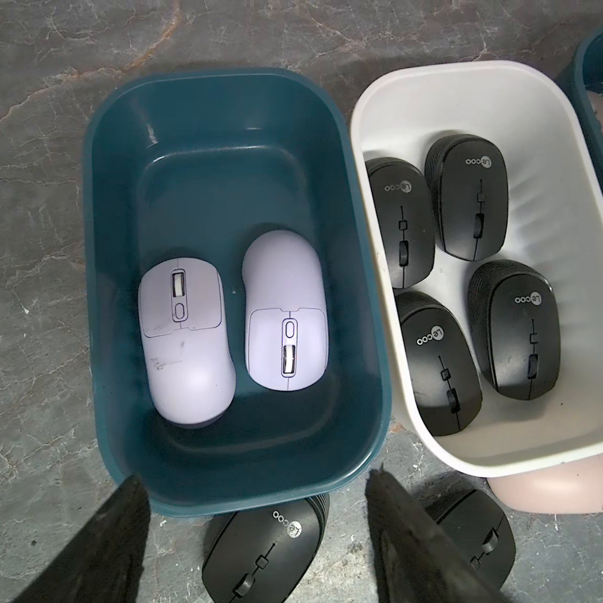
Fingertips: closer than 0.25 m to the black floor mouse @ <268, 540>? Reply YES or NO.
YES

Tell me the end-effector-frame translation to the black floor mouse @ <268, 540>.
0.006 m to the right, then 0.136 m down, then 0.070 m forward

